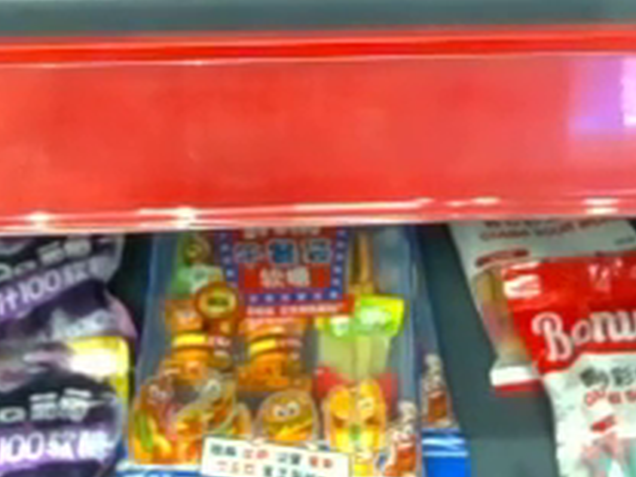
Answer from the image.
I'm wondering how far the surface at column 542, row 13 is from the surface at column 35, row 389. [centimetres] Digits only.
37.1

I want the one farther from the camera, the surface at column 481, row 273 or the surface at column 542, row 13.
surface at column 481, row 273

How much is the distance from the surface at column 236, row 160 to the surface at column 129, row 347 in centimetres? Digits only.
32.5

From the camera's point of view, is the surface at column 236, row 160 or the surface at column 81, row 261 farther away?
surface at column 81, row 261

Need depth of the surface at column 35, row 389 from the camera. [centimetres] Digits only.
48.4

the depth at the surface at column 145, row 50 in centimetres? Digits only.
17.0

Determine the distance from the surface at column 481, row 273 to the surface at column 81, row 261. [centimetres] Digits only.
20.7

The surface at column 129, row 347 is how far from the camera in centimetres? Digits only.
48.7

